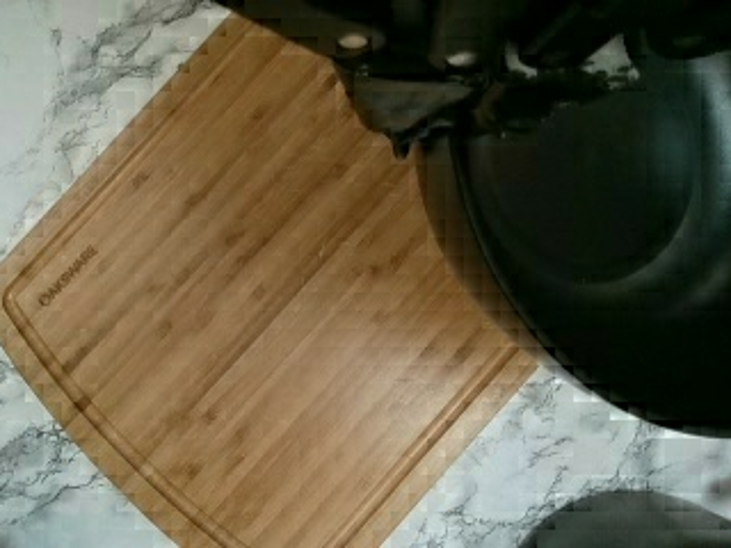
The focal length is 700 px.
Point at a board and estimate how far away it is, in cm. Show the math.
Pixel: (241, 318)
Opposite edges: (97, 163), (438, 474)
Apparent span = sqrt((438 - 97)^2 + (474 - 163)^2) = 462 px
Actual span ≈ 29.4 cm
Distance from the camera = focal length * actual span / apparent span = 700 * 29.4 / 462 = 44.5 cm
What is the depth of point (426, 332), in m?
0.431
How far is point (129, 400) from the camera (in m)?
0.442
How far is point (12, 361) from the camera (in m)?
0.455
